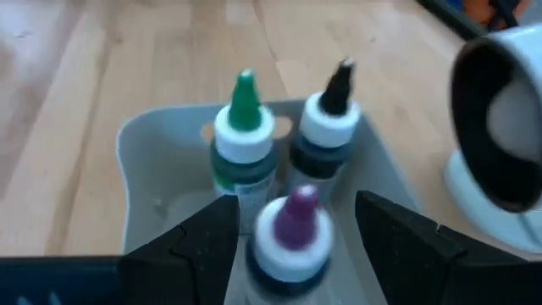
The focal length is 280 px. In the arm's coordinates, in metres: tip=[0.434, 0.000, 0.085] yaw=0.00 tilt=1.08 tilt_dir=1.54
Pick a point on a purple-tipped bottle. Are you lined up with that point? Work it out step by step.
Purple-tipped bottle: pixel (291, 233)
Going straight down, the gripper lands at: (279, 276)
Error right in the image ≈ -0.005 m (as if seen from straight overhead; perspective puts the point's pixel right of the landing spot)
Error up in the image ≈ -0.019 m (as if seen from straight overhead; perspective puts the point's pixel above the landing spot)
Image right, in the arm's axes = (cos(yaw), sin(yaw)) = (cos(0.00), sin(0.00)) = (1.000, 0.000)
Image up, in the arm's axes = (-sin(yaw), cos(yaw)) = (0.000, 1.000)
Move = error right * image right + error up * image up = -0.005 * (1.000, 0.000) + (-0.019) * (0.000, 1.000) = (-0.005, -0.019) m
New position = tip + move = (0.434, 0.000) + (-0.005, -0.019) = (0.429, -0.019) m
Distance to move = sqrt((-0.005)^2 + (-0.019)^2) = 0.01965 m
Lined up (within 0.02 m)? 0.01965 < 0.02, so yes
